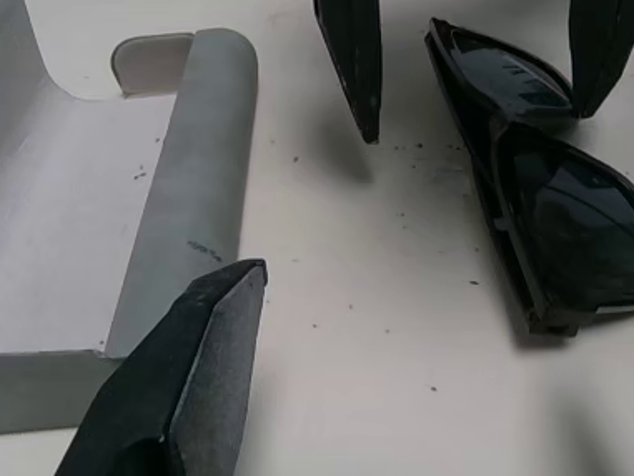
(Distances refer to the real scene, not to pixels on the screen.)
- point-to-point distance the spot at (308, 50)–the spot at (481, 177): 12.2 cm.
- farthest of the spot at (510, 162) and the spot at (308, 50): The spot at (308, 50).
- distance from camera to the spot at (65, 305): 19.3 cm.
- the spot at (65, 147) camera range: 25.5 cm.
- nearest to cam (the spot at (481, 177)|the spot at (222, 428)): The spot at (222, 428).
